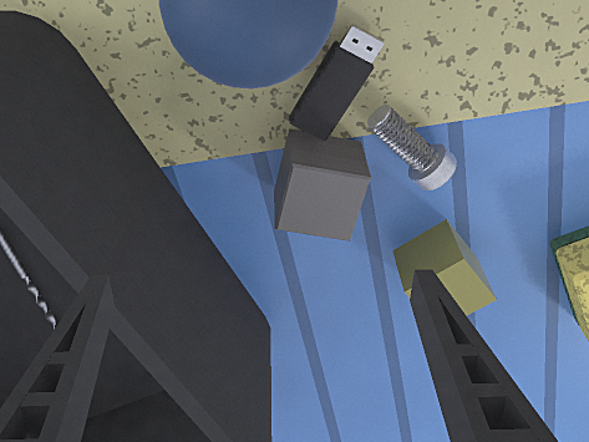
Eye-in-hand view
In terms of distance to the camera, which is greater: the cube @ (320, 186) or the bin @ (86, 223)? My answer is the cube.
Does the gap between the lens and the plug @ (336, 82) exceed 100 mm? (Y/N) Y
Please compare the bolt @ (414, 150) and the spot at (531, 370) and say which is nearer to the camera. The bolt @ (414, 150) is nearer the lens.
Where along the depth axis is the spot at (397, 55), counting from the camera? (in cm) I'd say 23.5 cm.
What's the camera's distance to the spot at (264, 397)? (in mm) Its depth is about 269 mm.
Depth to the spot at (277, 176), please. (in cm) I'd say 26.4 cm.
